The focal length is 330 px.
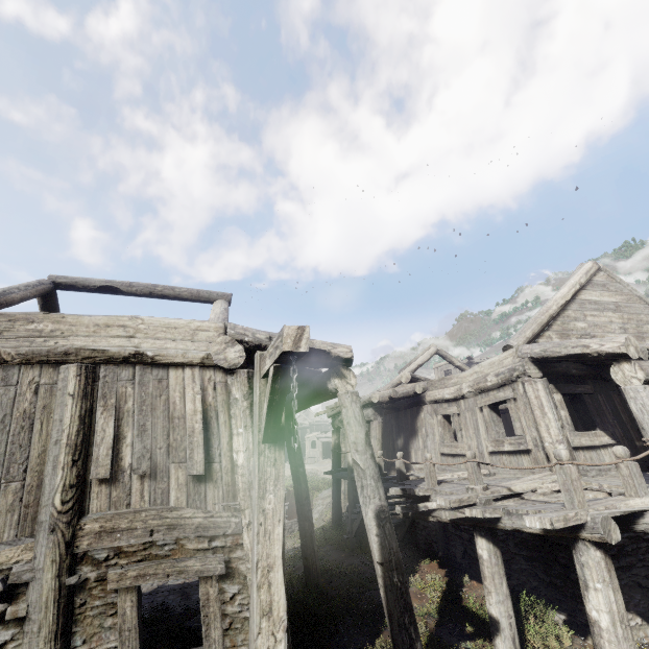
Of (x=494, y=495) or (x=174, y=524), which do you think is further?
(x=494, y=495)

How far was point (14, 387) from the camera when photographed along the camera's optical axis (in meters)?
4.64

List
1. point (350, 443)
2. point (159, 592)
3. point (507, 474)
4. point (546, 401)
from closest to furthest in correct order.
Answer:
1. point (350, 443)
2. point (546, 401)
3. point (507, 474)
4. point (159, 592)

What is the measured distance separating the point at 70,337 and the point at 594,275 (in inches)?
544

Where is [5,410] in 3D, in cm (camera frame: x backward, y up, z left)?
(-451, -117, 428)

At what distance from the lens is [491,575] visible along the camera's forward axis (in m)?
5.97

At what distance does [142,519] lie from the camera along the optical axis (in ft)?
14.7

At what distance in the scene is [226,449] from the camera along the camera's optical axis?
520 centimetres

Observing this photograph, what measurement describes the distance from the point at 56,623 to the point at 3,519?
4.55ft

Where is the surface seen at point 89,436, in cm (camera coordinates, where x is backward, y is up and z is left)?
(-469, -159, 330)

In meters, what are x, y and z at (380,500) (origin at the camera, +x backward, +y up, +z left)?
(-5.57, -2.98, -0.94)

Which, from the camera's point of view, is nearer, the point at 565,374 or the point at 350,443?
the point at 350,443

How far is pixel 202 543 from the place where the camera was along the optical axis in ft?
15.2

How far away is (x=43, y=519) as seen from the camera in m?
4.14

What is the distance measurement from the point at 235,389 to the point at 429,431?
8.60 metres

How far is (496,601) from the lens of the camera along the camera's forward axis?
5.82 metres

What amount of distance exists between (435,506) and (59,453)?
704 cm

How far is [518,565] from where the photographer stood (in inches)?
312

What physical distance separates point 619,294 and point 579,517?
9554mm

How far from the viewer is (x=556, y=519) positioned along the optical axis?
416 cm

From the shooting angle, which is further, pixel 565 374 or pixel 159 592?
pixel 159 592

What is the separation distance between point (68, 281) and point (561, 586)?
14427 millimetres

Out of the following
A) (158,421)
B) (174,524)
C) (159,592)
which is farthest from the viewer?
(159,592)
